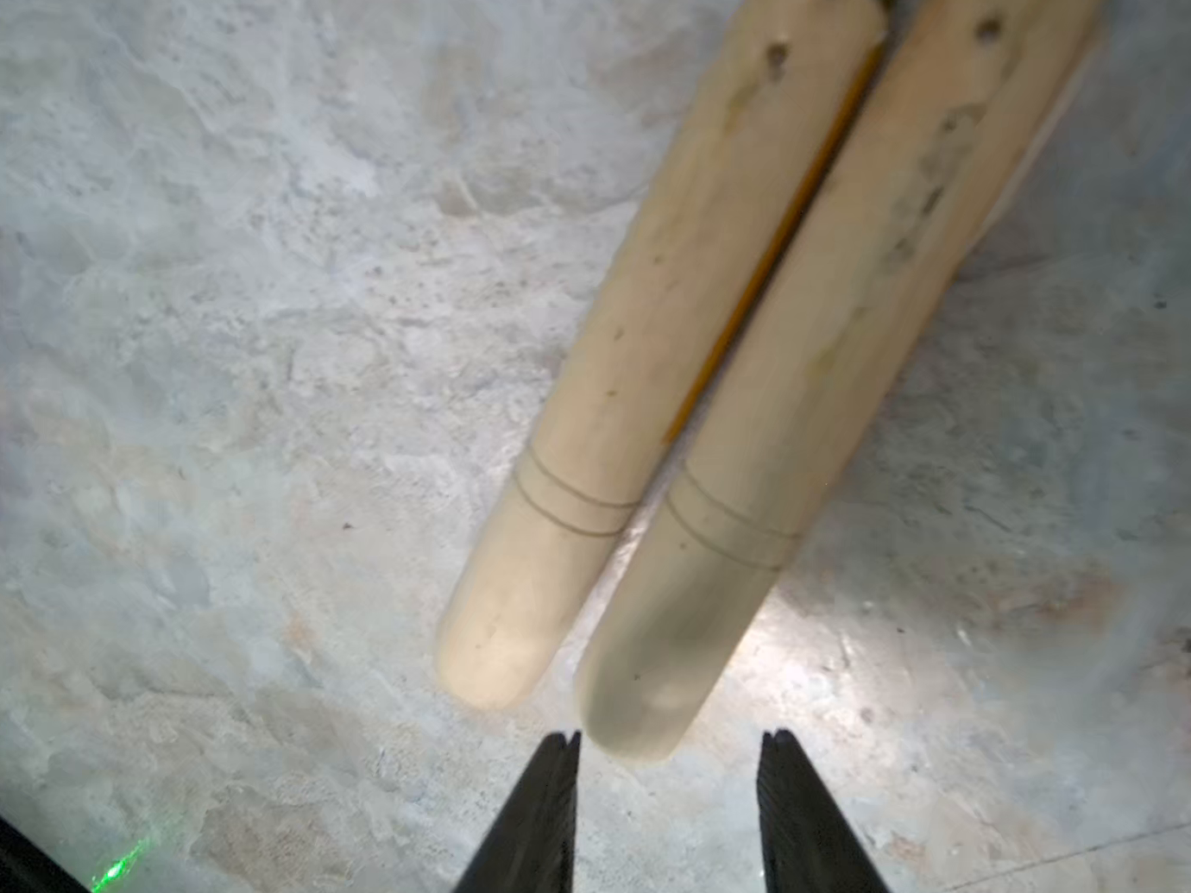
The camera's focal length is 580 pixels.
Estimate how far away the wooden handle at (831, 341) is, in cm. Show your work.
Actual size ≈ 2.1 cm
Opposite edges: (762, 302), (894, 377)
Size in the image = √((894 − 762)² + (377 − 302)²) = 152 px
Depth = focal length × actual size / size in the image = 580 × 2.1 / 152 = 8.0 cm
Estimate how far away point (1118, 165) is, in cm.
8.6
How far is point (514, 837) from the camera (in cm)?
7.2
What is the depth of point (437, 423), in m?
0.13
